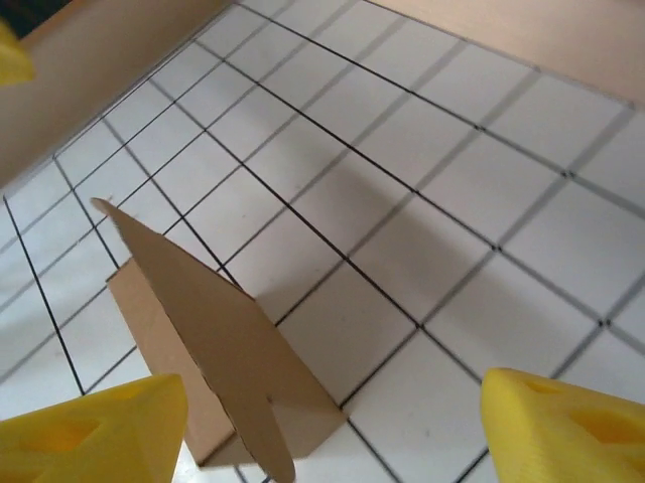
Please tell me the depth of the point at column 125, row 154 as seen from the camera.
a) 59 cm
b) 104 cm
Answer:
a) 59 cm
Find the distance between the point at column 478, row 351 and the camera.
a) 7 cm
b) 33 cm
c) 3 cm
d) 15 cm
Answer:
b) 33 cm
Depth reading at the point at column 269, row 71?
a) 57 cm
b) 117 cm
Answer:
a) 57 cm
